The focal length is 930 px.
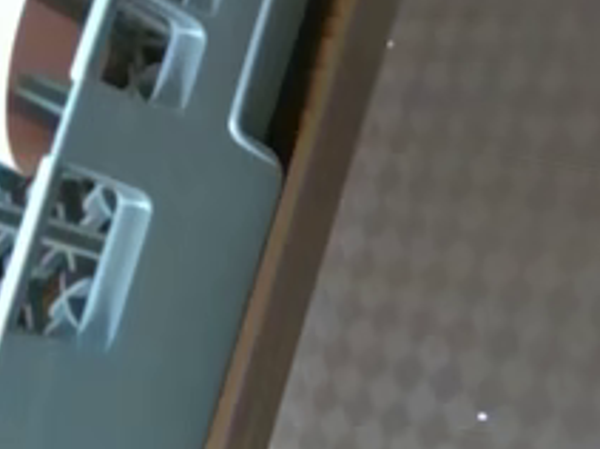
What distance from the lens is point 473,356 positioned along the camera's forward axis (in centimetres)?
31.1

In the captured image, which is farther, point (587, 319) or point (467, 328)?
point (467, 328)

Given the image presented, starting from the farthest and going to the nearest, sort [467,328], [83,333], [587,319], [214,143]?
[214,143] > [83,333] > [467,328] > [587,319]

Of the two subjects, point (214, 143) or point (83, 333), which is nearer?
point (83, 333)

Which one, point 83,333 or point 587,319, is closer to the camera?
point 587,319

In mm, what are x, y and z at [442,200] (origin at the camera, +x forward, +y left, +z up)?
(341, -54, 9)

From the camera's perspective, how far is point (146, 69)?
14.50 inches

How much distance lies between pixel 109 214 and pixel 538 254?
16.2cm

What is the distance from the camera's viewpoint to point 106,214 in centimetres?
36.2

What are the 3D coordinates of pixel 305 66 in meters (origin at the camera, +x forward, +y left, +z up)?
(0.406, -0.004, 0.067)

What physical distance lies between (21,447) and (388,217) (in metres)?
0.157

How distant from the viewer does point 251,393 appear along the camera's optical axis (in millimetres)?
373

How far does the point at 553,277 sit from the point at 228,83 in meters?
0.158

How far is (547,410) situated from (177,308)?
0.158 m

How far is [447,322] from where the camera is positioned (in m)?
0.323

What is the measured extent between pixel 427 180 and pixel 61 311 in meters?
0.145

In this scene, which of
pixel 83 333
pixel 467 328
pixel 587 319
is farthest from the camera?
pixel 83 333

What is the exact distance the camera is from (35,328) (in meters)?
0.352

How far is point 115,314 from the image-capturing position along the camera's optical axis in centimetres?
36.1

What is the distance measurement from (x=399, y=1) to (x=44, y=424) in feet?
0.707

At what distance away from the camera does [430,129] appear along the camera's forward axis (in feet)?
1.160

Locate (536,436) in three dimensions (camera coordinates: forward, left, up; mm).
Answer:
(286, -76, -68)

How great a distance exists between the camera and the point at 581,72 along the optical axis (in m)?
0.316
